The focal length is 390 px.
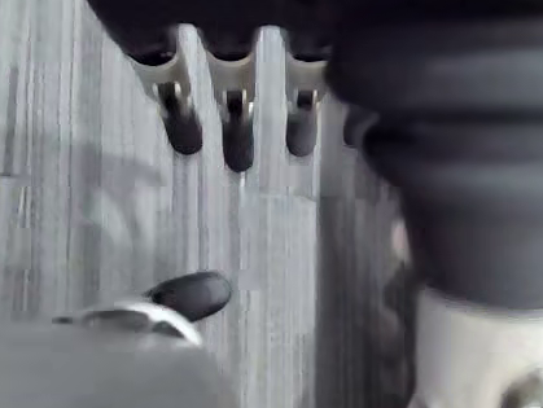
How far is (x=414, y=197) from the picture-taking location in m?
0.070

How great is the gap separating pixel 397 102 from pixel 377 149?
0.011m

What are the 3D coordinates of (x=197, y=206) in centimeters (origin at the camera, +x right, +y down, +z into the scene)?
(-10.5, 0.4, 56.1)

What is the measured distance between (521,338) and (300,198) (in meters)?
0.534

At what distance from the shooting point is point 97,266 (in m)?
0.515

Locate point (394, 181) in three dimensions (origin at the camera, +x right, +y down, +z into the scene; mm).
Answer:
(23, -4, 72)

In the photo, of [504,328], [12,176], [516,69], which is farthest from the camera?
[12,176]

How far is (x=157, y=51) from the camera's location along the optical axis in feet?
0.396

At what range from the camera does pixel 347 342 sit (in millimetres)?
601

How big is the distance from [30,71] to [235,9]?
56.1cm

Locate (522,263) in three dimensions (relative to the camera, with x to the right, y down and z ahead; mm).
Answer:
(42, 10, 66)

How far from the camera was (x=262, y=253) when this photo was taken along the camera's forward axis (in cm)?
58.1

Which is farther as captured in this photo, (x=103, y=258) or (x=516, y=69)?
(x=103, y=258)

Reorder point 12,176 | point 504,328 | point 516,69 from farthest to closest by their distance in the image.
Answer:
point 12,176 > point 504,328 > point 516,69

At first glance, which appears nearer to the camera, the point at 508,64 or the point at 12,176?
the point at 508,64

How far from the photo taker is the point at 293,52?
131 millimetres

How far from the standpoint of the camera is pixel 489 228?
0.211 feet

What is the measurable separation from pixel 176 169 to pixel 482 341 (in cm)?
51.8

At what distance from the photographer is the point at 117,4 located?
0.083 meters

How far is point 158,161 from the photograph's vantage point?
553 millimetres

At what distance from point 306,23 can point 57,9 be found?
60.3 cm

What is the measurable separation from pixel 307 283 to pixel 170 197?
9.48 inches
